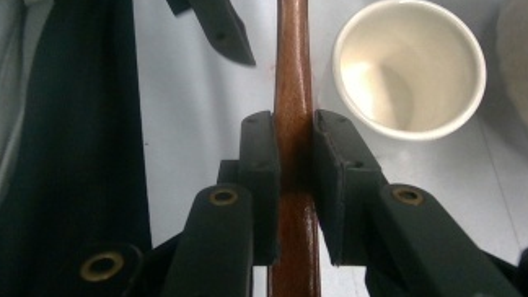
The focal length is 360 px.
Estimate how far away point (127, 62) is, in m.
0.304
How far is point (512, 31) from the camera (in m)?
0.184
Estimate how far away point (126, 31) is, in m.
0.314
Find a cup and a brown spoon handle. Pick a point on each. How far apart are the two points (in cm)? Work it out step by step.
Cup: pixel (408, 57), depth ≈ 19.0 cm
Brown spoon handle: pixel (294, 270), depth ≈ 8.6 cm
Offset across the image ≈ 9.9 cm
Depth offset = 19.0 - 8.6 = 10.4 cm
Distance = √(offset across the image² + depth offset²) = √(9.9² + 10.4²) = 14.4 cm
